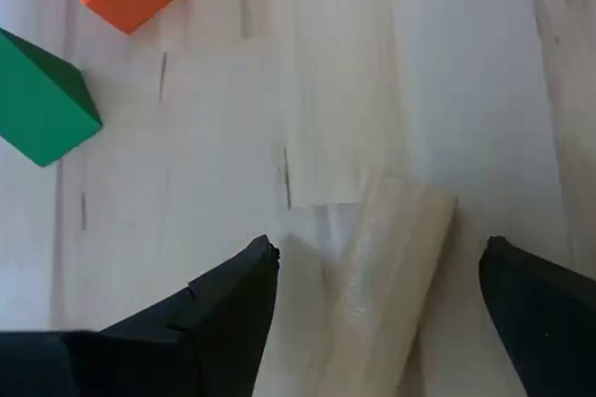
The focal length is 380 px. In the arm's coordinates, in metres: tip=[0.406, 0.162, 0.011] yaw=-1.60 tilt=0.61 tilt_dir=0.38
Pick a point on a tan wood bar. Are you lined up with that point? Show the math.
Tan wood bar: at (388, 284)
Spot straight below the gripper: (377, 257)
Error right in the image: about 0.005 m
Error up in the image: about -0.007 m
Image right, in the arm's axes = (cos(yaw), sin(yaw)) = (cos(-1.60), sin(-1.60)) = (-0.029, -1.000)
Image up, in the arm's axes = (-sin(yaw), cos(yaw)) = (1.000, -0.029)
Move = error right * image right + error up * image up = 0.005 * (-0.029, -1.000) + (-0.007) * (1.000, -0.029) = (-0.007, -0.005) m
Target = tip + move = (0.406, 0.162) + (-0.007, -0.005) = (0.399, 0.157) m
Length of the move = sqrt((-0.007)^2 + (-0.005)^2) = 0.009 m
Lined up (within 0.02 m)? 0.009 < 0.02, so yes
